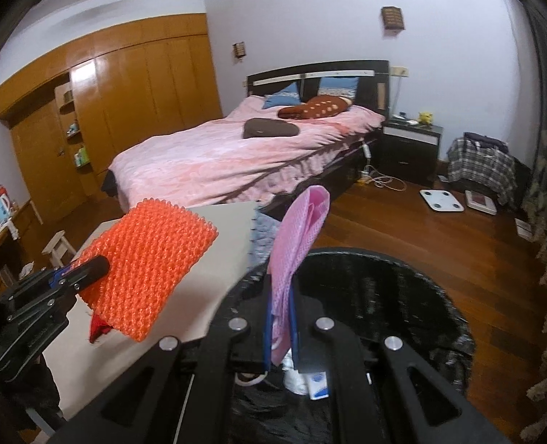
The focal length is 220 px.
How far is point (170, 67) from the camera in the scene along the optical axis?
248.4cm

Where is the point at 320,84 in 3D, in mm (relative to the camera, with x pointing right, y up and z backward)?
(461, 1404, -1902)

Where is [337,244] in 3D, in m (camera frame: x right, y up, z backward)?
(0.337, -0.116, -1.125)

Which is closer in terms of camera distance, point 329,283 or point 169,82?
point 329,283

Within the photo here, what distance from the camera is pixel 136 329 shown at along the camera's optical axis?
14.0 cm

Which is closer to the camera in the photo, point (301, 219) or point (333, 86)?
point (301, 219)

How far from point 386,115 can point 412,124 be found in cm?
36.0

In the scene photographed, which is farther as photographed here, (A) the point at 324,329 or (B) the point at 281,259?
(B) the point at 281,259

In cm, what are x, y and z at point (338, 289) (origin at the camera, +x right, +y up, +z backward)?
(11.1, -11.5, -35.6)

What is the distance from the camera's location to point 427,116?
54.25 inches

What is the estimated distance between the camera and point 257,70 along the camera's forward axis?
8.154 feet

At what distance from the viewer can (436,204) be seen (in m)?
1.243

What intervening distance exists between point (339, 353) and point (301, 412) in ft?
1.054

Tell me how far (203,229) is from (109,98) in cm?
333.3

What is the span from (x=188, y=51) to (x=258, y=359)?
3953 millimetres

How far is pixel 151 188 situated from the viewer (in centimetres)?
76.2

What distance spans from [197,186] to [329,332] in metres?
0.833

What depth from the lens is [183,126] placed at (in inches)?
121.16

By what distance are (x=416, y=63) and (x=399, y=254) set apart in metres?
1.674

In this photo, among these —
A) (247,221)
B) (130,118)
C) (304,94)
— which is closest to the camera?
(247,221)

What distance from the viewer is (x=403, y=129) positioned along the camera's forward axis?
1.390 metres

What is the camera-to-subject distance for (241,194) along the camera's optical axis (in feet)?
3.038

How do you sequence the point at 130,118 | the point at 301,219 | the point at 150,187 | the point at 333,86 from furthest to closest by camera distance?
the point at 130,118
the point at 333,86
the point at 150,187
the point at 301,219
